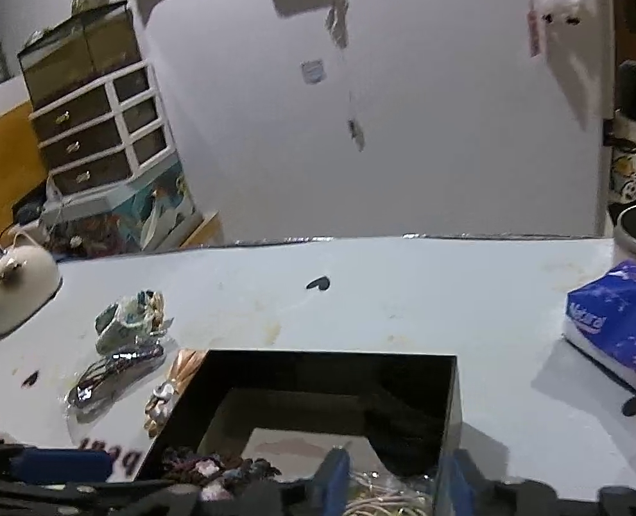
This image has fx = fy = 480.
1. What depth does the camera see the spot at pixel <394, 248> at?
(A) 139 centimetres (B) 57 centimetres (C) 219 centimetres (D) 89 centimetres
B
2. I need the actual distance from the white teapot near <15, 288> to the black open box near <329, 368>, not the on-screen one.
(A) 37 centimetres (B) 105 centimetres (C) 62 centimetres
C
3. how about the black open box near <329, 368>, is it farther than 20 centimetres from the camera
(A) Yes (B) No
A
